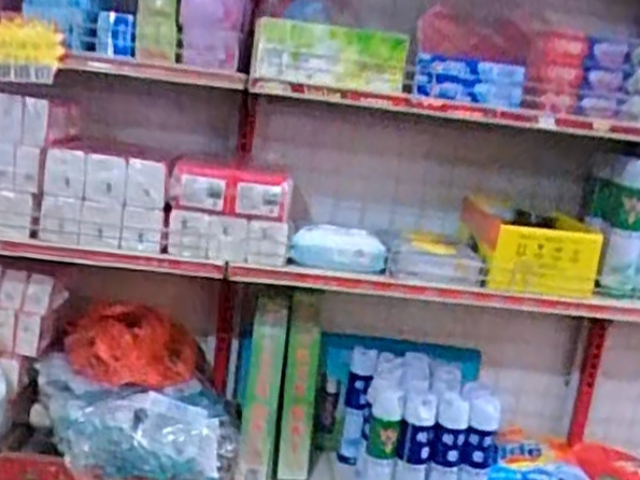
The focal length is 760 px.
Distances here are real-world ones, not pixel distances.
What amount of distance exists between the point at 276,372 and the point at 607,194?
2.654ft

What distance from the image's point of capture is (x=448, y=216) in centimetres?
175.3

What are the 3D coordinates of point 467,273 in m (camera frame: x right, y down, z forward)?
(0.284, 0.065, 1.463)

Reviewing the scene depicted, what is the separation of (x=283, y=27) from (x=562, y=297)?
754mm

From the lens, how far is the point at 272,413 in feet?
5.614

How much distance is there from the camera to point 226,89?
1.365 metres

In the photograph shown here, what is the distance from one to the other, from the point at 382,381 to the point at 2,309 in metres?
0.809

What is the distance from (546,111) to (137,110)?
831 mm

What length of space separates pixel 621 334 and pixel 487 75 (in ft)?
2.767

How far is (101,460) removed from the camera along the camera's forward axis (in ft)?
4.570

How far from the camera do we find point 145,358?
60.89 inches

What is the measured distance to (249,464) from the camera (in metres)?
1.652

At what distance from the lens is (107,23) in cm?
135.5

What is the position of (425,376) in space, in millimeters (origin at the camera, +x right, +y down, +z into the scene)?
(232, 299, 1670)

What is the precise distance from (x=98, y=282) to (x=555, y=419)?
1164 millimetres

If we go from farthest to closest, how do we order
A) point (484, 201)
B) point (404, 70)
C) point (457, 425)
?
point (484, 201) → point (457, 425) → point (404, 70)

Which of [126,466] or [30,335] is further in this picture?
[30,335]

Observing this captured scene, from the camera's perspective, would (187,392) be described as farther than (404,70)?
Yes

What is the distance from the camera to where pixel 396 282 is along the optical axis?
4.870ft

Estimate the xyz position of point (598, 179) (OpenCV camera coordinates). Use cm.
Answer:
(59.2, -12.9, 161.1)

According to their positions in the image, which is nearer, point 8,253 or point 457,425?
point 8,253

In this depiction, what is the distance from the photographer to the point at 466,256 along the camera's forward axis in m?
1.501

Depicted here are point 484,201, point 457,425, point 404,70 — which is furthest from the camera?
point 484,201
